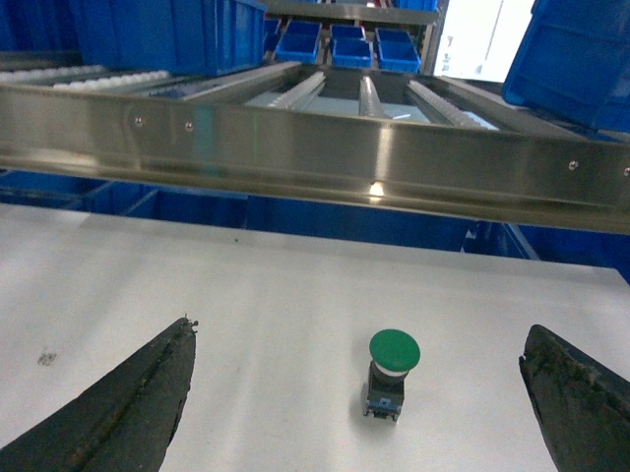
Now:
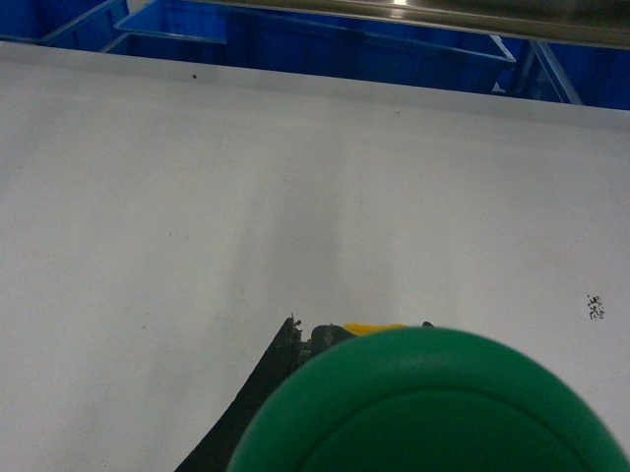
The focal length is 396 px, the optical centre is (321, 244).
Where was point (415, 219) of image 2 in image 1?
hidden
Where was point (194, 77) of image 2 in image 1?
[236, 240]
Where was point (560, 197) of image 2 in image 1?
[528, 334]
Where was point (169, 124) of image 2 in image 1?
[218, 278]
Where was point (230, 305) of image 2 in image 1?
[275, 428]
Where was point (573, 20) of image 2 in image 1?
[515, 207]
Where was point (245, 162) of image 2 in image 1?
[279, 309]
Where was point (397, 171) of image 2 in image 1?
[398, 315]
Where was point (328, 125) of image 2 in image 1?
[341, 278]
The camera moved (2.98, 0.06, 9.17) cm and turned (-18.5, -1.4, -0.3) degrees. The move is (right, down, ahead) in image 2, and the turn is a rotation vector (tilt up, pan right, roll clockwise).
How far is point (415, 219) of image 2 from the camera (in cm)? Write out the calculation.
Match in image 1: hidden, so can't triangulate
Depth by eye: about 30.5 cm
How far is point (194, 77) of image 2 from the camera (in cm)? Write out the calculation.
Match in image 1: (236, 240)
Lens distortion: small
Without the rotation = (236, 240) rotated by (18.5, 1.4, 0.3) degrees = (242, 107)
Parallax in x = 242 - 194 = 48 px
Pixels from centre = 242 - 321 = -79 px
Depth = (focal length * move right - pixels from centre * move ahead) / parallax = (396 * 2.98 - (-79) * 9.17) / 48 = (1180.08 - (-724.43)) / 48 = 1904.51 / 48 = 39.7 cm
